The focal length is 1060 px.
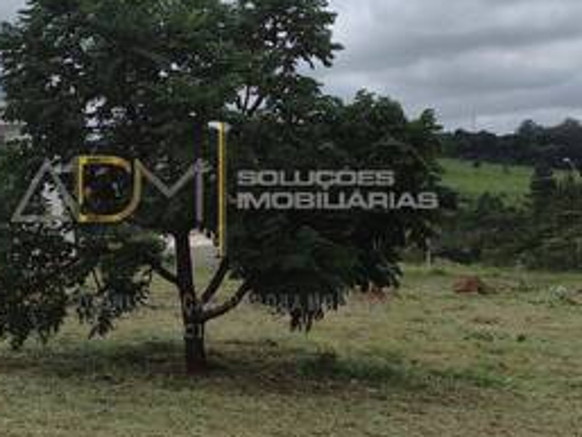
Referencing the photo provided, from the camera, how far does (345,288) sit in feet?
28.3

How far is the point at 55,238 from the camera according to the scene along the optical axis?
29.3ft

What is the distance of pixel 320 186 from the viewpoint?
8.51 m

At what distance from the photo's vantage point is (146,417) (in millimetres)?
7332

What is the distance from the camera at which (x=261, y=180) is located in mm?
8256

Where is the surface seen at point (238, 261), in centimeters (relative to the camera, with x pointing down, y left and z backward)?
(34, 41, -828)

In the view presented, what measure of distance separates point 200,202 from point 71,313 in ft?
16.6

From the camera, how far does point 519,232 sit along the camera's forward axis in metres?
45.4

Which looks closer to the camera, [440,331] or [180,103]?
[180,103]

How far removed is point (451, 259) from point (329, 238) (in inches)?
1368

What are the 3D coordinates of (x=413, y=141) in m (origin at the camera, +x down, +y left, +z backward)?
(-0.63, -0.99, -8.72)

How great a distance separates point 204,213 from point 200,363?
6.01 ft

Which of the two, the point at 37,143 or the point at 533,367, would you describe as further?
the point at 533,367

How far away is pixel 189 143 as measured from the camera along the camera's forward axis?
812cm

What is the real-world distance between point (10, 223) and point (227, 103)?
2.17 m

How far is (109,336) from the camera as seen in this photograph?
1169 centimetres

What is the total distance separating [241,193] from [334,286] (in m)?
1.03

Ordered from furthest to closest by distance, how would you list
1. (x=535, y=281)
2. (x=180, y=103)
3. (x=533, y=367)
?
1. (x=535, y=281)
2. (x=533, y=367)
3. (x=180, y=103)

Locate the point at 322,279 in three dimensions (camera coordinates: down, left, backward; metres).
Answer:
(0.48, -0.24, -8.22)

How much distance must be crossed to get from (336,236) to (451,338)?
5206 millimetres

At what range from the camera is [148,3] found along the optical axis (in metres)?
8.68

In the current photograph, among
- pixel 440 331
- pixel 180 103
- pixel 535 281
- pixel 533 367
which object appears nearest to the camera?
pixel 180 103

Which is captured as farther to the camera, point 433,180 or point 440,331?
point 440,331
